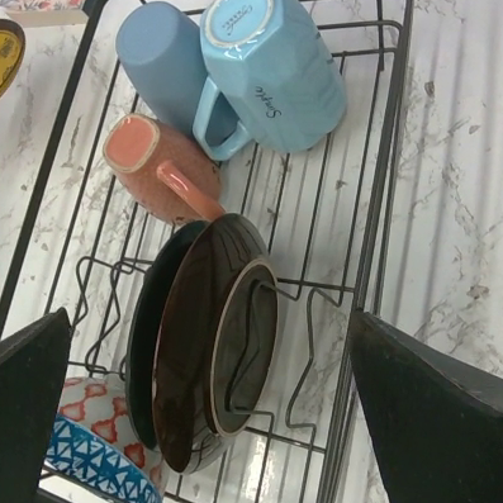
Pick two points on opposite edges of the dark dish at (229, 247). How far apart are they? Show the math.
Real size ≈ 14.6 cm
Edges: (176, 470), (231, 215)
Size in pixels = √((231 − 176)² + (470 − 215)²) = 261 px
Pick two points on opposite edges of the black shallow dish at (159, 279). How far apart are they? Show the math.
Real size ≈ 11.6 cm
Edges: (133, 430), (179, 229)
Size in pixels = √((179 − 133)² + (430 − 229)²) = 206 px
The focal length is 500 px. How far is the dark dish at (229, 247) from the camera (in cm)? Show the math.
Distance = focal length × real size / size in pixels = 500 × 14.6 / 261 = 28.0 cm
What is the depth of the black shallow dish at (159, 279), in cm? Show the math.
Distance = focal length × real size / size in pixels = 500 × 11.6 / 206 = 28.2 cm
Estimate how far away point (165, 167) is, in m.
0.34
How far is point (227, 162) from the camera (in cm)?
44.2
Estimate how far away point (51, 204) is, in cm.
52.3
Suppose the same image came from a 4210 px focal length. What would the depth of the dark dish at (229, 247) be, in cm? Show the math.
Distance = focal length × real size / size in pixels = 4210 × 14.6 / 261 = 235.5 cm
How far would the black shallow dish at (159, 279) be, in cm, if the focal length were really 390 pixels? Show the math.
Distance = focal length × real size / size in pixels = 390 × 11.6 / 206 = 22.0 cm
